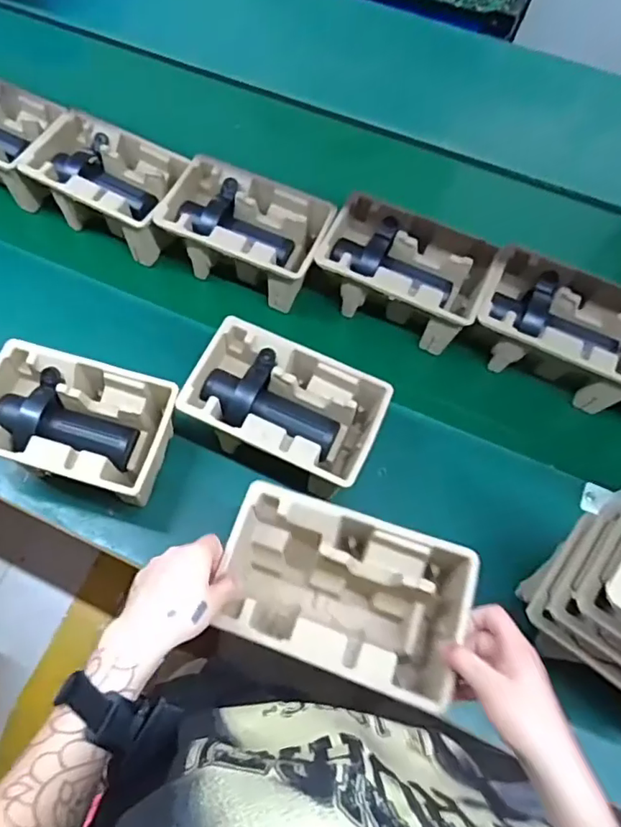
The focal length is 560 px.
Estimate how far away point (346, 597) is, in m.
0.492
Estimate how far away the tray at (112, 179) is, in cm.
85.3
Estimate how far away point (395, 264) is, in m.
0.736
